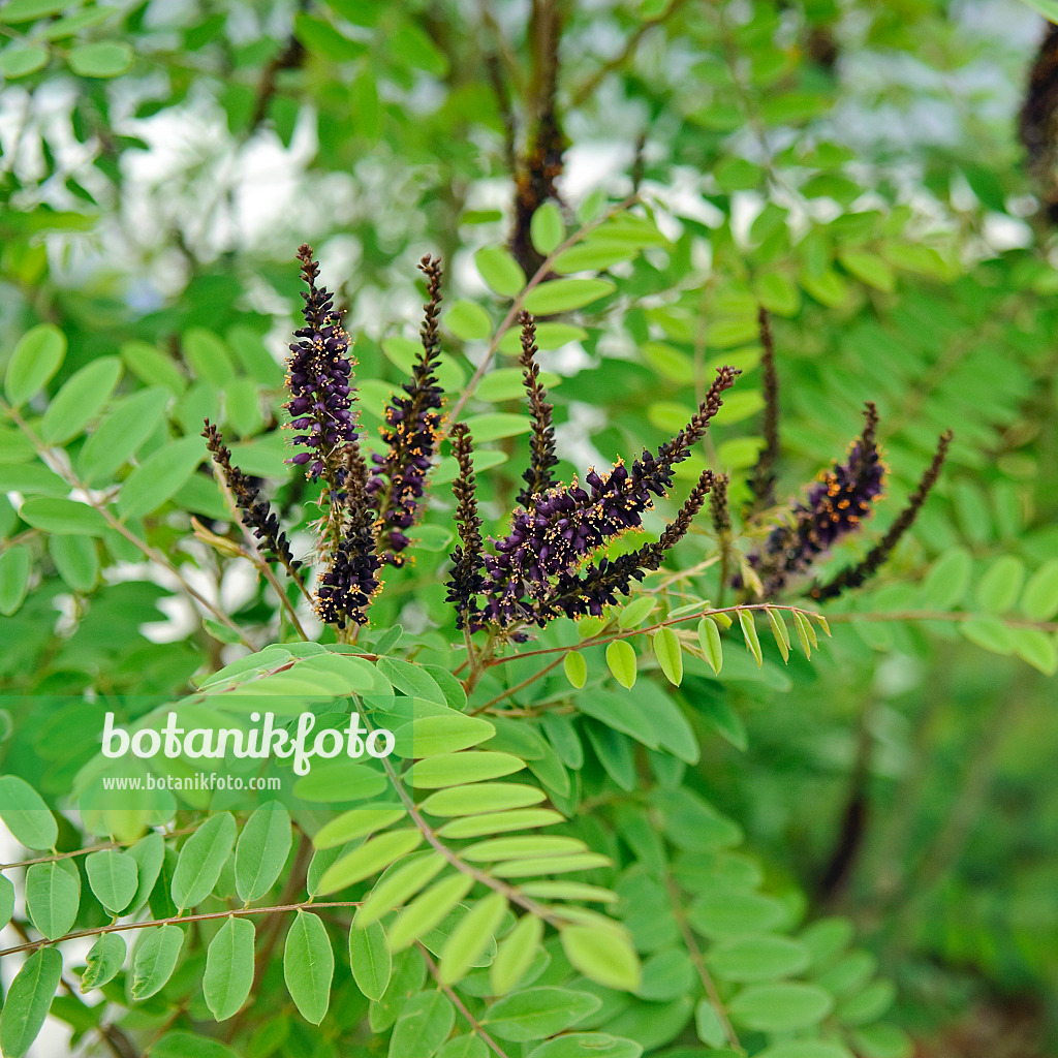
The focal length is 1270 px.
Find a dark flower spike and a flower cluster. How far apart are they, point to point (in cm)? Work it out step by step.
Dark flower spike: at (409, 435), depth: about 34.4 cm
Flower cluster: at (341, 455), depth: about 35.1 cm
Gap across the image: about 2.0 cm
Depth gap = 35.1 - 34.4 = 0.7 cm
Distance = sqrt(gap across the image^2 + depth gap^2) = sqrt(2.0^2 + 0.7^2) = 2.1 cm
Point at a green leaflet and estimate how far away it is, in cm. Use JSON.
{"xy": [499, 822], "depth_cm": 32.2}
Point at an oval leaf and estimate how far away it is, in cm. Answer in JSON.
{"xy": [309, 966], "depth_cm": 36.2}
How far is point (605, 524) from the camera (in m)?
0.34
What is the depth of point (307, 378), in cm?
34.2
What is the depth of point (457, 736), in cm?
34.3
